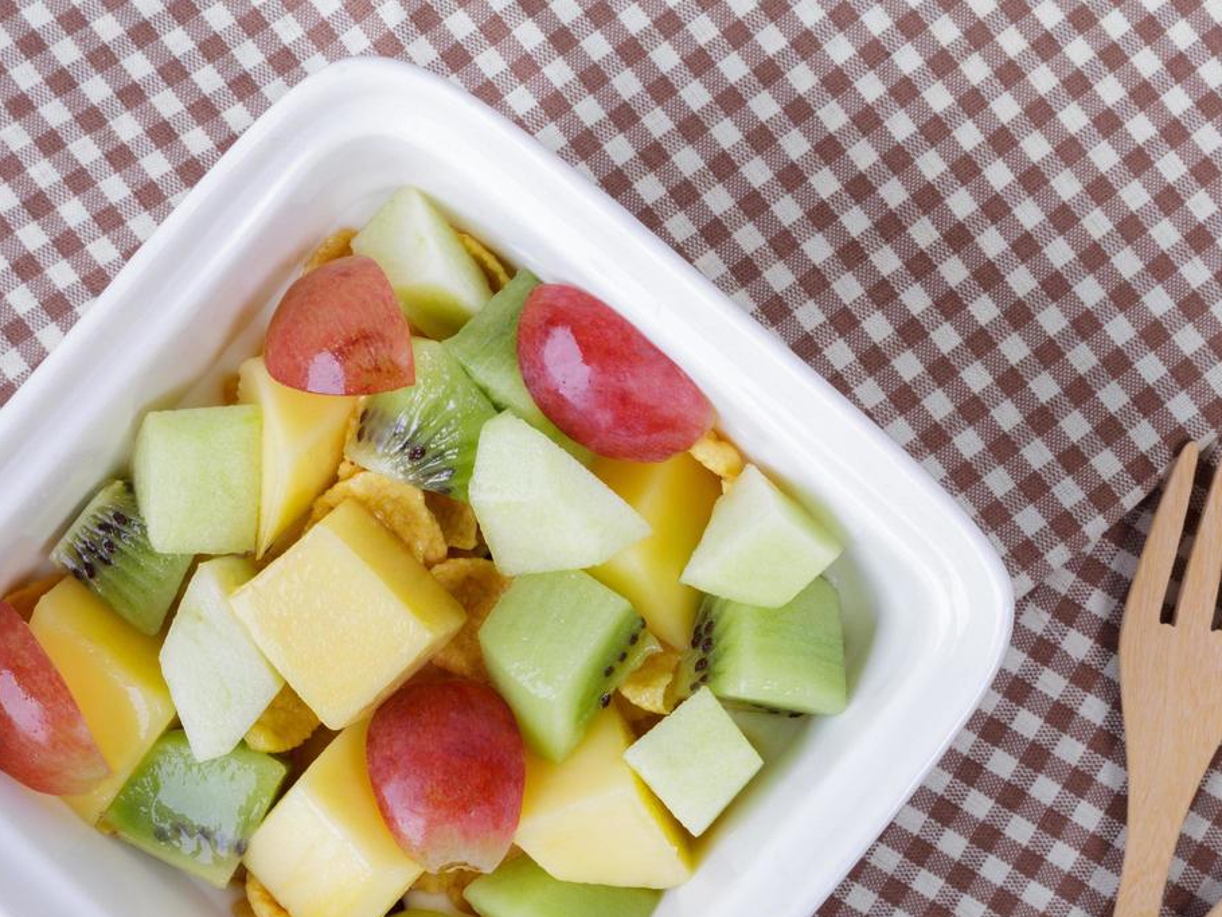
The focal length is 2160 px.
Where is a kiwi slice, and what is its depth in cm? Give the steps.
Pixel: (559, 654)
Opposite edges: (538, 752), (577, 572)
Size in the image = sqrt((577 - 538)**2 + (752 - 572)**2) = 184 px
Real size ~ 2.5 cm
Distance from the camera = focal length * real size / size in the image = 2160 * 2.5 / 184 = 29.3 cm
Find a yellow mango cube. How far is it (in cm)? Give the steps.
Pixel: (105, 683)
Opposite edges: (73, 578), (131, 776)
Size in the image = sqrt((131 - 73)**2 + (776 - 578)**2) = 206 px
Real size ~ 2.8 cm
Distance from the camera = focal length * real size / size in the image = 2160 * 2.8 / 206 = 29.4 cm
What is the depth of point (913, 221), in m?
0.35
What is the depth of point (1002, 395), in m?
0.35
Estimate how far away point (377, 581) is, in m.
0.28
